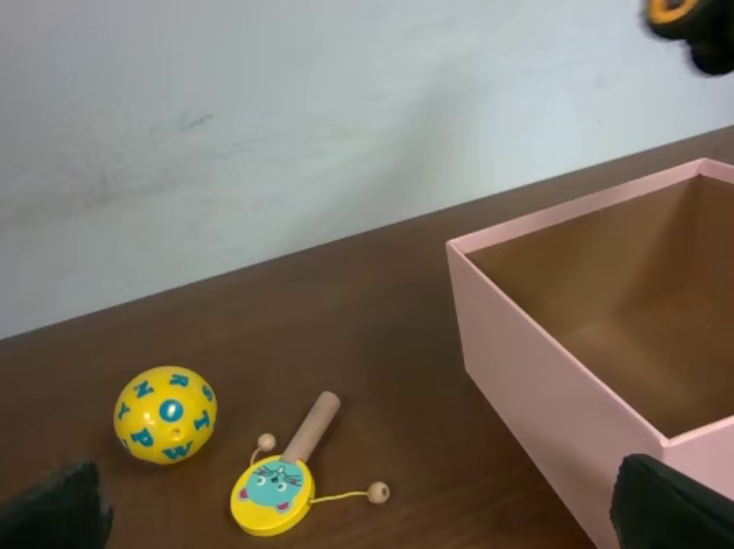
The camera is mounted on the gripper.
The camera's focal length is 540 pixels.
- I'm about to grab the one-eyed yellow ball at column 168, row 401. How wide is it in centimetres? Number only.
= 6.1
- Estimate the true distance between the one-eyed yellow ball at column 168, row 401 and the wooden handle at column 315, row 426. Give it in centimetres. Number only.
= 9.3
